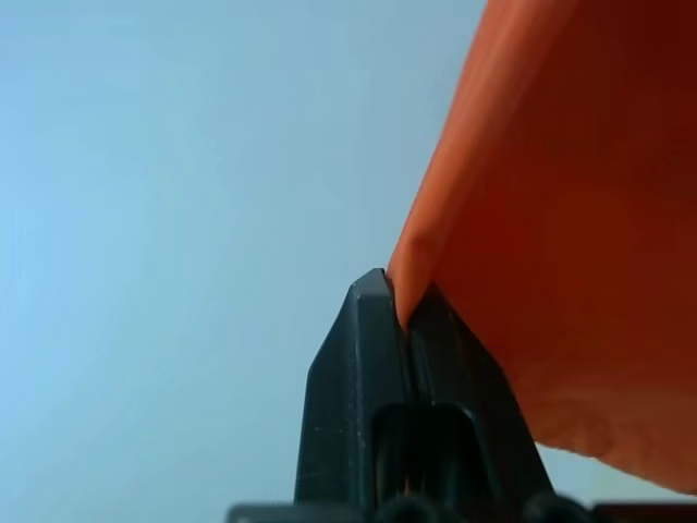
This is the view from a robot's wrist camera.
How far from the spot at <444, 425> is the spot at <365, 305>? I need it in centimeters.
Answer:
2
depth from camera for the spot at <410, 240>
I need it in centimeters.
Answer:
7
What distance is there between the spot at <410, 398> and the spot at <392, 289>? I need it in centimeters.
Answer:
2
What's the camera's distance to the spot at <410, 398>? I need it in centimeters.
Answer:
6
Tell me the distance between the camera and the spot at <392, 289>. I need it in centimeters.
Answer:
8
